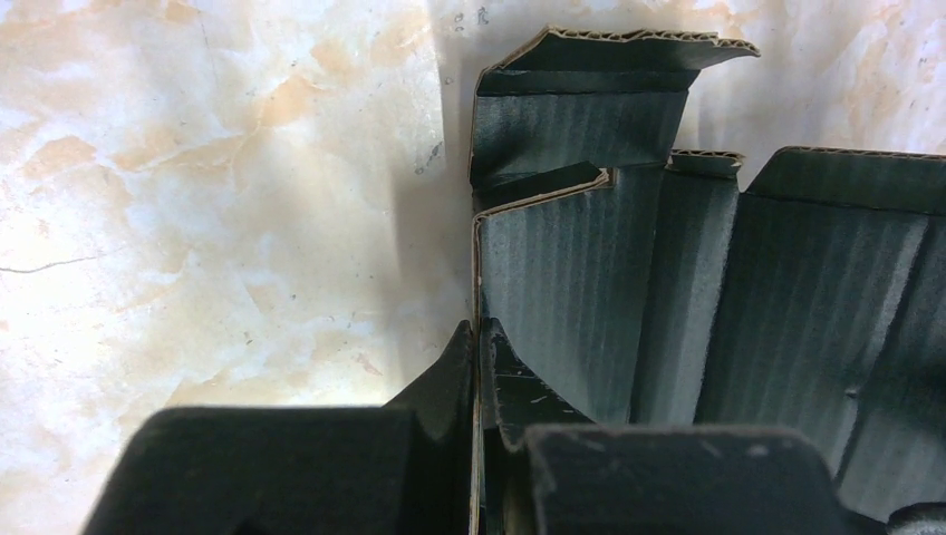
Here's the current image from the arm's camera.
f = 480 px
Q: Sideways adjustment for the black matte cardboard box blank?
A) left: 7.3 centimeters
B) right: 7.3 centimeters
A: B
